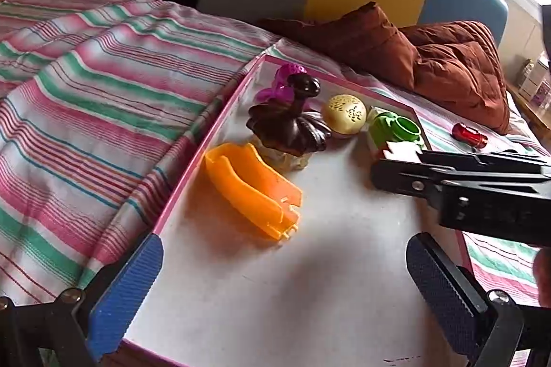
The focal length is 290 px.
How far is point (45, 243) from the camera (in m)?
0.118
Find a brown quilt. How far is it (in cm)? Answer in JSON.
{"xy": [448, 63], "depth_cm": 46.4}
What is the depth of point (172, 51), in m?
0.332
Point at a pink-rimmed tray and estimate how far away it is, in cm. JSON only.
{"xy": [324, 312], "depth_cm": 14.2}
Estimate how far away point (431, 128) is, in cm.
38.0
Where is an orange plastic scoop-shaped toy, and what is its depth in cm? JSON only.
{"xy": [255, 189], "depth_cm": 16.4}
